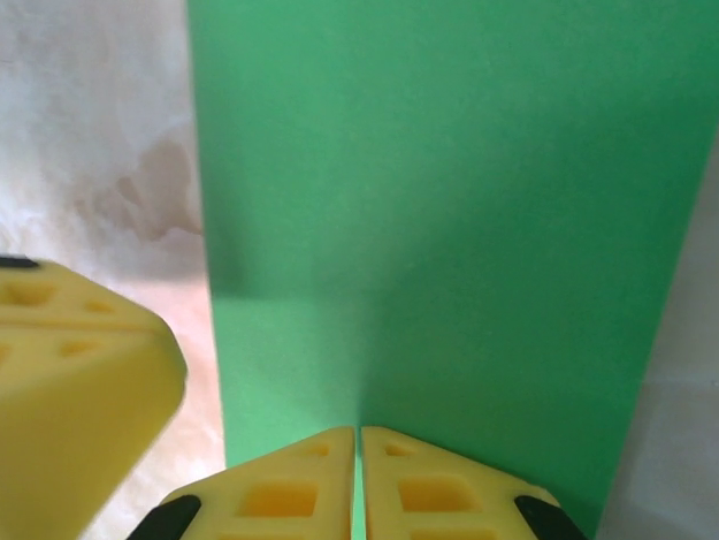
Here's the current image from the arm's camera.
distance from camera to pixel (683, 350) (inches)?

2.4in

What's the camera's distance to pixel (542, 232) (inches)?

2.7in

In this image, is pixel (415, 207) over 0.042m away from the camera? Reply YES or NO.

YES

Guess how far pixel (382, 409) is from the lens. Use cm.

9.4cm

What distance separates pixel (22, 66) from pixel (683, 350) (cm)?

20.7cm

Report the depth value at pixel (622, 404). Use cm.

6.7cm

